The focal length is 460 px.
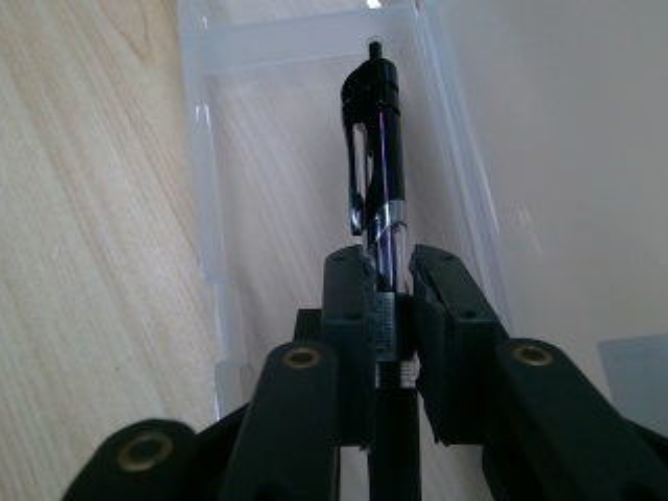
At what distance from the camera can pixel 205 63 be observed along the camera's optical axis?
15.4cm

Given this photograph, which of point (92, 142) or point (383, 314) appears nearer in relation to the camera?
point (383, 314)

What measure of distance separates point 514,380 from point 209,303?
0.318 feet

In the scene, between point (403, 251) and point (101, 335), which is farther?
point (101, 335)

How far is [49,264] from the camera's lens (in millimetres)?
140

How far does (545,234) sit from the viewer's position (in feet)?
0.460

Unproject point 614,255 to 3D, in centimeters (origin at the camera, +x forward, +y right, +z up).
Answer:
(13.9, 8.8, -0.2)

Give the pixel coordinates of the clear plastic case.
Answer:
[211,188]

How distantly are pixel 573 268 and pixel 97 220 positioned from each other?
14.8cm

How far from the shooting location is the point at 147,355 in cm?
13.4

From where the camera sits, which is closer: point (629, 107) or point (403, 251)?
point (403, 251)

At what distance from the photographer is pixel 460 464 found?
0.120 m

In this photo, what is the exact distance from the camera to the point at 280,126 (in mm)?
149

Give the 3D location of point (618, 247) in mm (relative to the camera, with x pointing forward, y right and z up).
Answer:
(139, 90, 1)

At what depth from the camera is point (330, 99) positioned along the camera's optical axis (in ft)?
0.495

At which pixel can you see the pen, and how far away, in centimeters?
(378, 170), 9.6 centimeters

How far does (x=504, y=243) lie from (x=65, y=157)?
0.464 ft

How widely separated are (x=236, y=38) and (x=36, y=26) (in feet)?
0.224

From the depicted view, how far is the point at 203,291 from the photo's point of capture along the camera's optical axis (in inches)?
5.43
